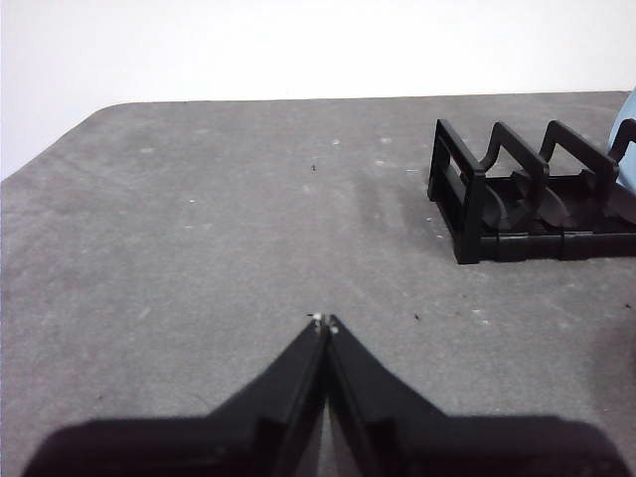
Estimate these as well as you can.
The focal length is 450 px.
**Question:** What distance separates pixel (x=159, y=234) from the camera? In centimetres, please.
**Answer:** 39.7 cm.

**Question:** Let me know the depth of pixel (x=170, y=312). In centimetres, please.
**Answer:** Roughly 31.1 cm from the viewpoint.

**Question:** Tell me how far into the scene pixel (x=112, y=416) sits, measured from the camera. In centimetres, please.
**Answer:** About 24.3 cm.

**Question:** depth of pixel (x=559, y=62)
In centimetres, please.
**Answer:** Its depth is about 73.8 cm.

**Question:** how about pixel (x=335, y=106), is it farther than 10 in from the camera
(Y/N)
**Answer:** Y.

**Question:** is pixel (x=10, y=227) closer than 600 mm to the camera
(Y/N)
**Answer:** Y.

